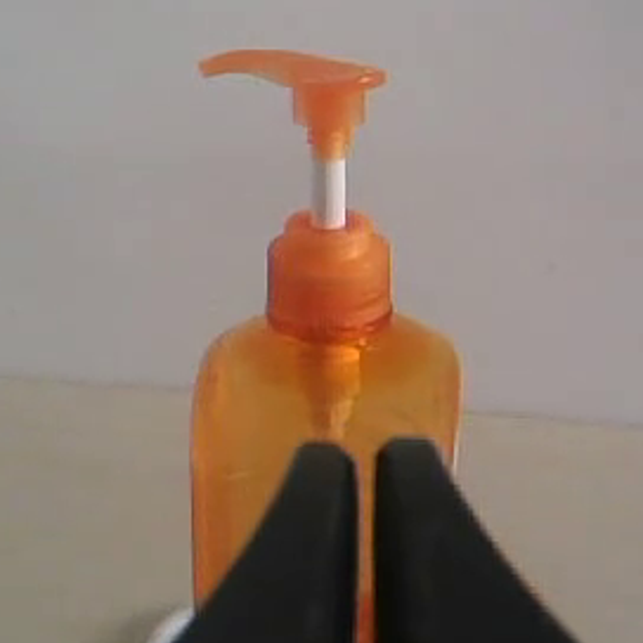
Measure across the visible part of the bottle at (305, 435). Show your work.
True span ≈ 7.2 cm
Edge pixels: (192, 432), (454, 439)
Apparent span = √((454 − 192)² + (439 − 432)²) = 262 px
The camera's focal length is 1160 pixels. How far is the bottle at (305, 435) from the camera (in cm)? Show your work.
Depth = focal length × true span / apparent span = 1160 × 7.2 / 262 = 31.9 cm
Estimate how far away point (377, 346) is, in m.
0.32
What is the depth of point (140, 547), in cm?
59.3
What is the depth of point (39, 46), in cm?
68.0
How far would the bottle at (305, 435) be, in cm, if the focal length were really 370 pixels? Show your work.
Depth = focal length × true span / apparent span = 370 × 7.2 / 262 = 10.2 cm
